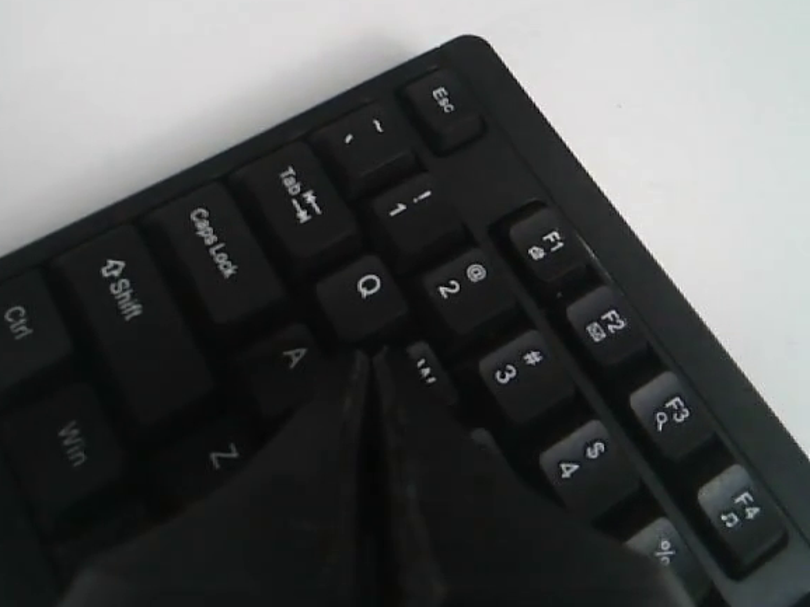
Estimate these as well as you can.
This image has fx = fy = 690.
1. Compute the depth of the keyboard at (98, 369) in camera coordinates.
About 12.6 cm.
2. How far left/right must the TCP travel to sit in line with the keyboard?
Left: 4.9 cm.
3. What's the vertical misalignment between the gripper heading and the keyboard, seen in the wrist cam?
Up: 0.8 cm.
